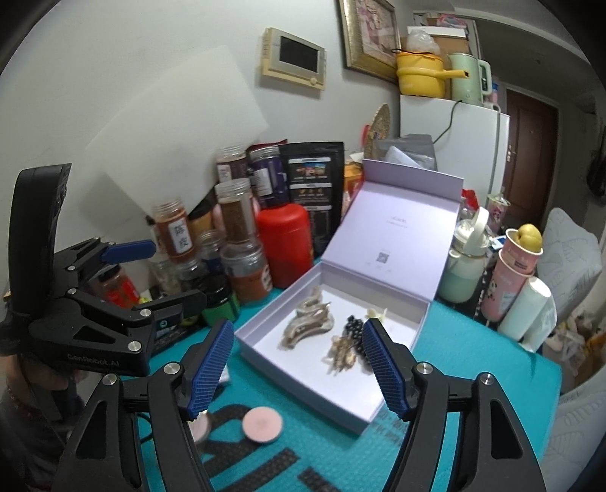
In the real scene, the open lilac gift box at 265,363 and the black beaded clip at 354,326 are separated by 151 mm, point to point.
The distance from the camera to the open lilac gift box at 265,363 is 290 mm.
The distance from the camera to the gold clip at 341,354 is 323 mm.
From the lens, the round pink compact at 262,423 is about 234 mm away.
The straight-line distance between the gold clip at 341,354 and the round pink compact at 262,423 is 153 mm.
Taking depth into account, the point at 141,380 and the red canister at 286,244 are 365 mm apart.
